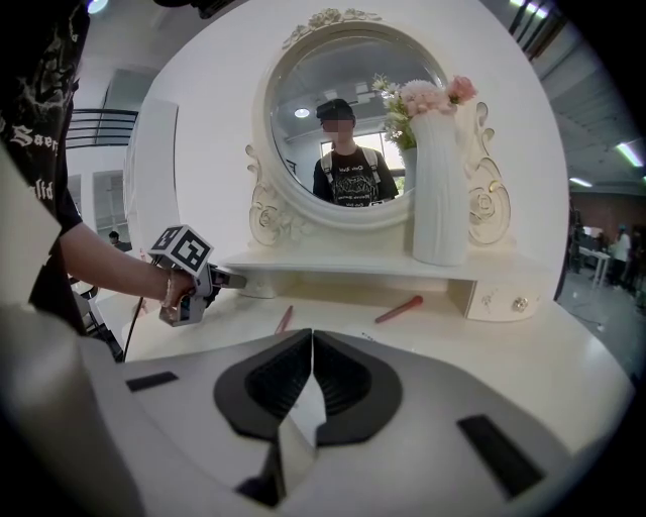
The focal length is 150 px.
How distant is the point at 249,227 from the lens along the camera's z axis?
0.449 m

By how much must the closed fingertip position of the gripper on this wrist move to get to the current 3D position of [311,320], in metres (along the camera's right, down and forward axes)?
(-0.009, 0.057, 0.149)

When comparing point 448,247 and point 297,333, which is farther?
point 448,247

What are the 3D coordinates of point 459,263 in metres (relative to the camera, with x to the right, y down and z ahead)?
(0.210, 0.008, 0.183)

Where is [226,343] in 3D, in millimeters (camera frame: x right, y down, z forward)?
(-152, 140, 205)

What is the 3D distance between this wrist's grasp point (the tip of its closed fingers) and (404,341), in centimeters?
15.9

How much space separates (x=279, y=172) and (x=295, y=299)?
0.312 meters

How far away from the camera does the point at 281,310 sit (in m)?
0.293

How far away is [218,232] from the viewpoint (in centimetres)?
53.1

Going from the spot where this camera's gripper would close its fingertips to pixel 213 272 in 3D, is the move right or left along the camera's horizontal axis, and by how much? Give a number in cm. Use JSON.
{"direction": "left", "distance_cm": 18.7}

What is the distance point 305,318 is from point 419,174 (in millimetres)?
315

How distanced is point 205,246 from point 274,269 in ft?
0.421

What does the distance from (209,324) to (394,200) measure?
44.6 centimetres

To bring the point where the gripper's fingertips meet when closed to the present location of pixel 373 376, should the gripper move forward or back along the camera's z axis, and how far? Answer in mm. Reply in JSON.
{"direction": "back", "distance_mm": 54}

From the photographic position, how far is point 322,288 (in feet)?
1.216

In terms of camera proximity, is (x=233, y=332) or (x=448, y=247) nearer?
(x=448, y=247)

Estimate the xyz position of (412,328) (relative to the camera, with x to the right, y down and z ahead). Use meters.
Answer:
(0.141, 0.109, 0.201)

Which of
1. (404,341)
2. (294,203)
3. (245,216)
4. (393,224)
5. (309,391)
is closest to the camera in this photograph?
(309,391)

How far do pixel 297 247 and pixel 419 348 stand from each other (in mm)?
338

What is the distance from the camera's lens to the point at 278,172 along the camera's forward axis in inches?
13.69

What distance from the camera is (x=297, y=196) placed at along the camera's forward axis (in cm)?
34.5

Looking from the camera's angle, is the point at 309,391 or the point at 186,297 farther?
the point at 186,297

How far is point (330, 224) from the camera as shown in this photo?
338 mm

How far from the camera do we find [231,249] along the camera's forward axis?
0.519 metres

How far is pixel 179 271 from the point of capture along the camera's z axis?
0.191m

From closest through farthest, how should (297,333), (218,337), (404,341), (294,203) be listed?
1. (297,333)
2. (404,341)
3. (218,337)
4. (294,203)

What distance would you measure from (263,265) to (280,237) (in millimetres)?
138
